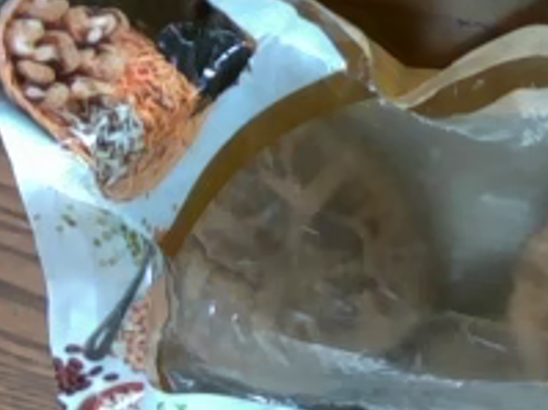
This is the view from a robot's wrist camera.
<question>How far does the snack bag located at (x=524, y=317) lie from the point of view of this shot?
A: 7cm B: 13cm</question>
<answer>B</answer>
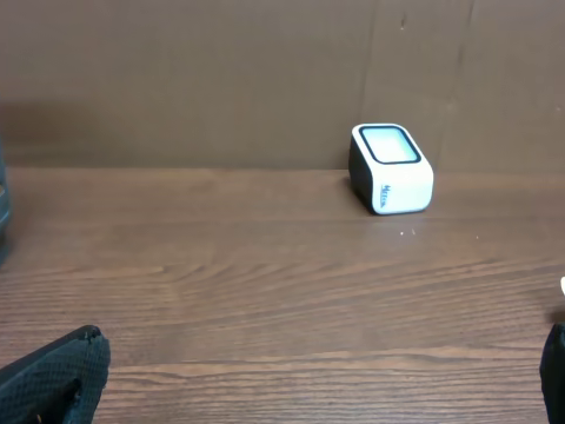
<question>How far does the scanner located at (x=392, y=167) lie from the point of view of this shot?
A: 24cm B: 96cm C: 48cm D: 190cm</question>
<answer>C</answer>
